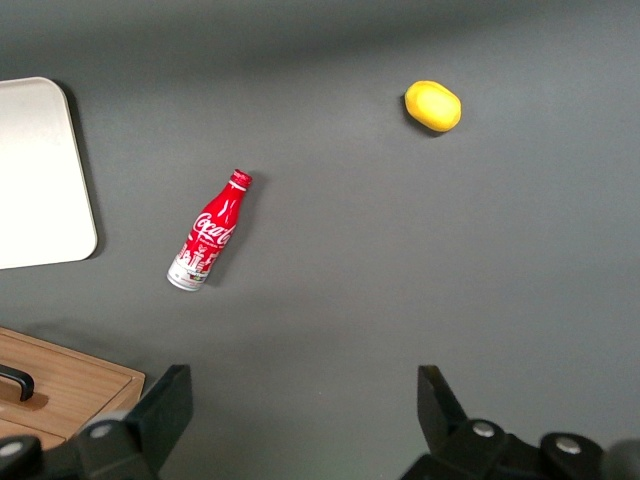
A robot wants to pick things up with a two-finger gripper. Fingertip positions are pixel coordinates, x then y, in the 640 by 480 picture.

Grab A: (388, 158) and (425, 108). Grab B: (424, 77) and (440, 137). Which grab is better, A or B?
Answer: B

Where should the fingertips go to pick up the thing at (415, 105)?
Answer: [[415, 130], [446, 83]]

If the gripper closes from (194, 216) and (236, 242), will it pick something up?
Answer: Yes

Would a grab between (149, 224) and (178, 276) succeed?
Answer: No

